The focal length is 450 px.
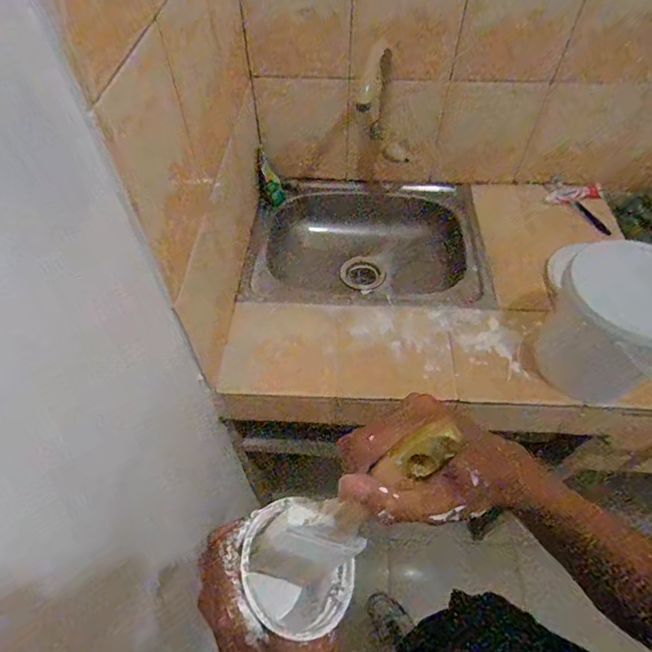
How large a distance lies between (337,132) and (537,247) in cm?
54.0

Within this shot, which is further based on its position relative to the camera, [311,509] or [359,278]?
[359,278]

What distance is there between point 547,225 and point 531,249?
0.065 metres

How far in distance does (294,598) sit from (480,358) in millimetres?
535

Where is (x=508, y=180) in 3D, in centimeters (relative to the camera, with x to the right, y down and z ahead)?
(43.8, -35.1, 109.2)

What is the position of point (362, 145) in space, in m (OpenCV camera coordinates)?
(0.082, -0.404, 1.016)

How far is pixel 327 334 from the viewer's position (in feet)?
2.692

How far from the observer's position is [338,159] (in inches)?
41.75

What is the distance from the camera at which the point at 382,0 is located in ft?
2.863

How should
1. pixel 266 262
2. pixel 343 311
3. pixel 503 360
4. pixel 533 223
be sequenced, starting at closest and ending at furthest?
pixel 503 360 → pixel 343 311 → pixel 266 262 → pixel 533 223

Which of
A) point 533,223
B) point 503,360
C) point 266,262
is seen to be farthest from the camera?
point 533,223

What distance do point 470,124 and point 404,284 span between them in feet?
1.302

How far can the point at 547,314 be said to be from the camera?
2.703 ft

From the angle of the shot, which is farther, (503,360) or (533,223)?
(533,223)

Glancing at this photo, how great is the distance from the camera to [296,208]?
44.11 inches

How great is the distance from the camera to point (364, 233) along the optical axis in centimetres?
109.2

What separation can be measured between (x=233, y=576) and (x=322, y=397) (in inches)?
17.88

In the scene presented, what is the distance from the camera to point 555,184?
1015 millimetres

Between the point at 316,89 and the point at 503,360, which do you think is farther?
the point at 316,89

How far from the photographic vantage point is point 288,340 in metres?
0.815

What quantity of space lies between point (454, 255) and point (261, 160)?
47.3 cm

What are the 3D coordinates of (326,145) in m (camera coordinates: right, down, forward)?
(0.001, -0.416, 1.049)

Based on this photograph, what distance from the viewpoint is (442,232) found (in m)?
0.996
